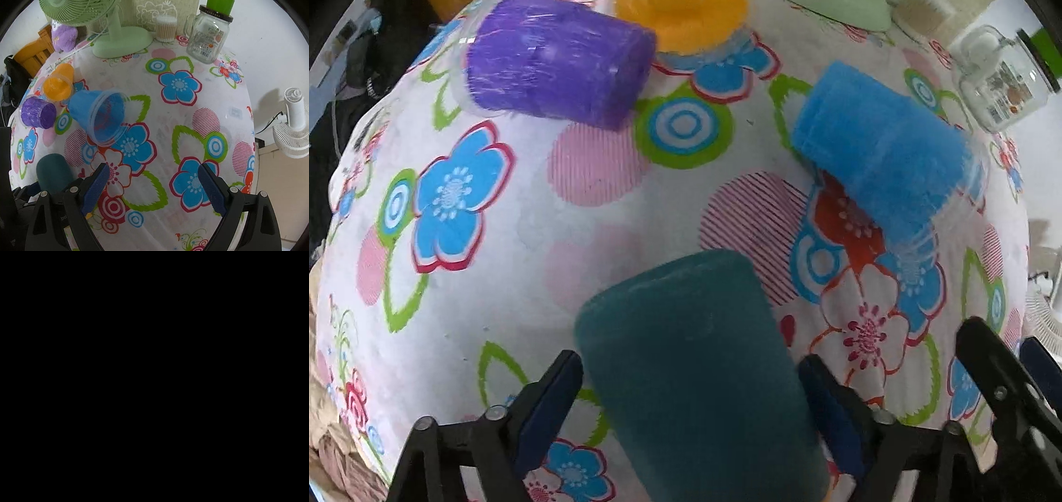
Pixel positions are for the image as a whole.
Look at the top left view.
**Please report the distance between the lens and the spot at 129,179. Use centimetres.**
Approx. 16.2cm.

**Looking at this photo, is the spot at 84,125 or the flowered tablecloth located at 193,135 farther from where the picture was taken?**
The flowered tablecloth located at 193,135.

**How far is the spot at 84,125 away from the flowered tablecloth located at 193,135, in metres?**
Approx. 0.160m.

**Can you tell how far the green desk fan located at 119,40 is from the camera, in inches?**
Approx. 9.4in.

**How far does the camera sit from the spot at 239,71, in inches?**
Approx. 9.6in.

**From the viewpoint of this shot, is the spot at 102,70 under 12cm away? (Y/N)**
N.

